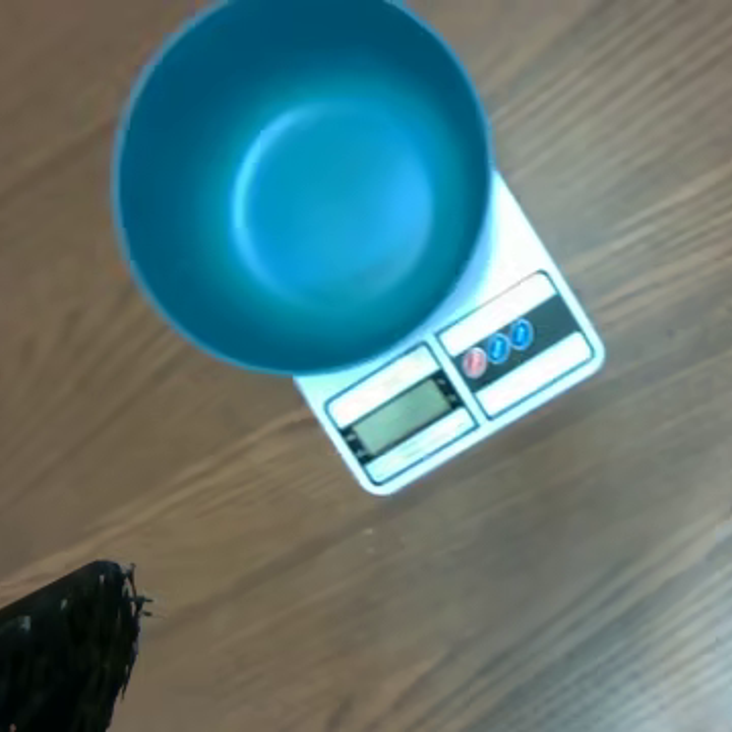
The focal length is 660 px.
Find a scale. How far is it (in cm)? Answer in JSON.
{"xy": [507, 346], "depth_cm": 35.5}
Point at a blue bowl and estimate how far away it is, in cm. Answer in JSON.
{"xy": [303, 163], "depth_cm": 34.0}
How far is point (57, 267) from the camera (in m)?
0.404
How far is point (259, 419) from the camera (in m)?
0.390
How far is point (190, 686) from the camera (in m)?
0.400
